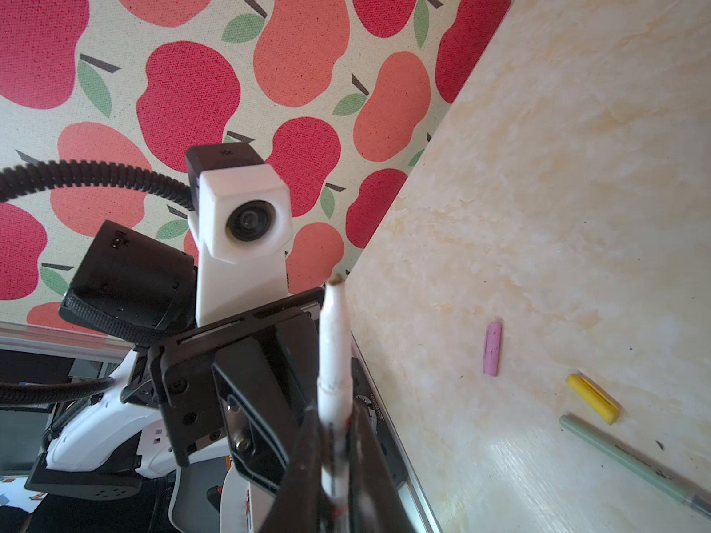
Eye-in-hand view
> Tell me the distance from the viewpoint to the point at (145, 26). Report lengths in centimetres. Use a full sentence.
The distance from the camera to the point at (145, 26) is 37.9 centimeters.
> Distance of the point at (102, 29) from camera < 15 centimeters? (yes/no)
No
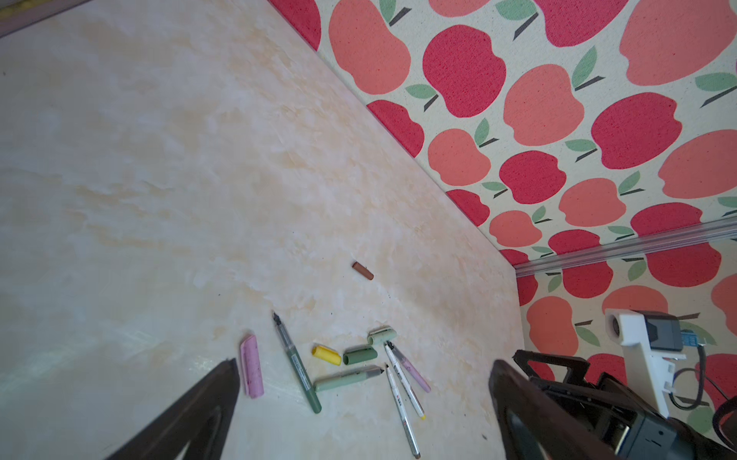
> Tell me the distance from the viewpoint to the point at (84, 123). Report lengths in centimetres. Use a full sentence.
The distance from the camera to the point at (84, 123) is 24.9 centimeters.
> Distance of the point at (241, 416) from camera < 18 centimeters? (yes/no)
No
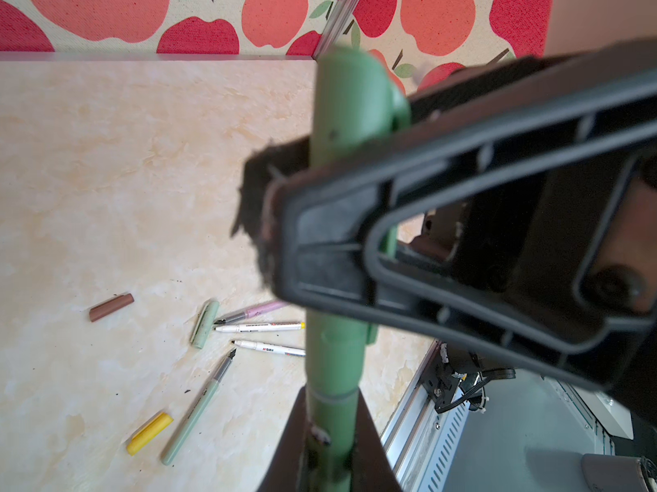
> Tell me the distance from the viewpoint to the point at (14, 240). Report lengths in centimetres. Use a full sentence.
The distance from the camera to the point at (14, 240) is 29.9 centimeters.
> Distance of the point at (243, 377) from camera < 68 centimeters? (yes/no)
Yes
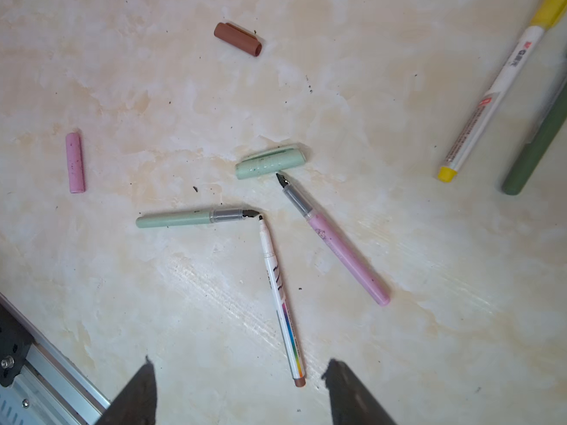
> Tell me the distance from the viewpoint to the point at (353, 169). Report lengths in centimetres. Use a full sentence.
The distance from the camera to the point at (353, 169) is 23.5 centimeters.
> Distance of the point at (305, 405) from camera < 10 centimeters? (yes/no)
No
